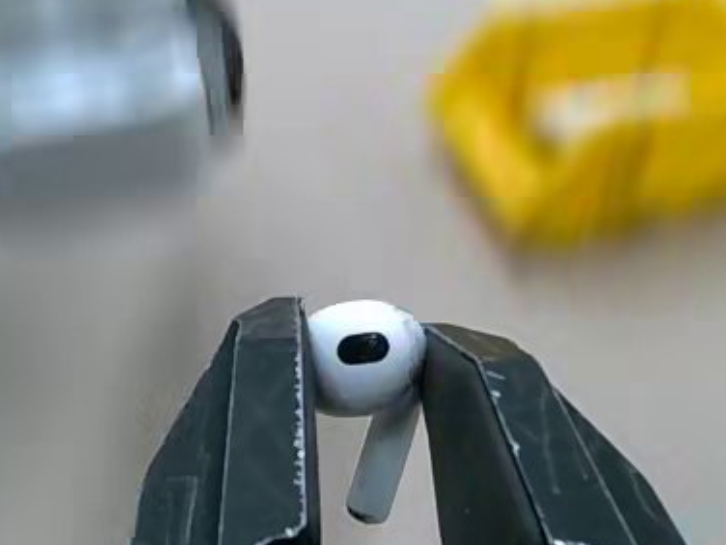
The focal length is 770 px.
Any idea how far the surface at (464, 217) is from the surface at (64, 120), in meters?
0.297
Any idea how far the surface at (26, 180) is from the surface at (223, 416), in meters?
0.069
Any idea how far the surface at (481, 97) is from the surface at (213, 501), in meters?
0.391
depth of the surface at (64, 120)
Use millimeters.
114
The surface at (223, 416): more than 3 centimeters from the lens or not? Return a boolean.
True
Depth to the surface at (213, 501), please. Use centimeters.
6.0
